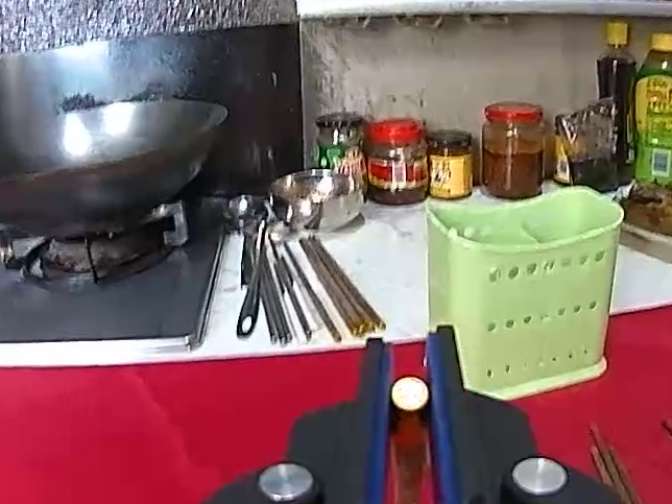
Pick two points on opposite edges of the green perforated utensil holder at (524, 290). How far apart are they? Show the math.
Real size ≈ 15.9 cm
Edges: (523, 199), (527, 396)
Size in the image = sqrt((527 - 523)^2 + (396 - 199)^2) = 197 px
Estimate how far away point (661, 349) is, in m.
0.522
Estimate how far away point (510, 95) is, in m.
0.965
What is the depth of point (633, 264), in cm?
69.9
